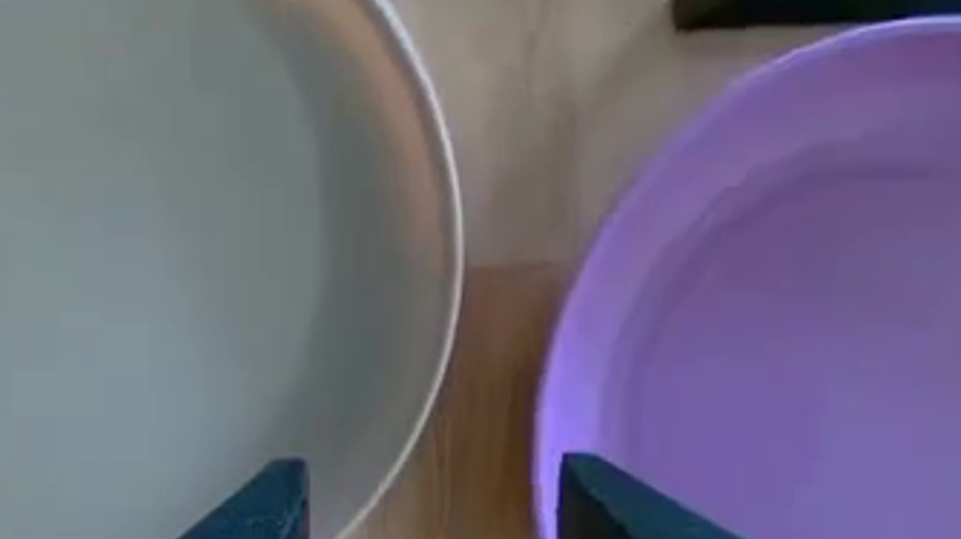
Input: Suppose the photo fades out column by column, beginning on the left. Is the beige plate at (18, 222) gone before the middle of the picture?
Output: yes
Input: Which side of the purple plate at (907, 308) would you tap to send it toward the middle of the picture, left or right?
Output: right
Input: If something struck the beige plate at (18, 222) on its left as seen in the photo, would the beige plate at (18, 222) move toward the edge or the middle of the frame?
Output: the middle
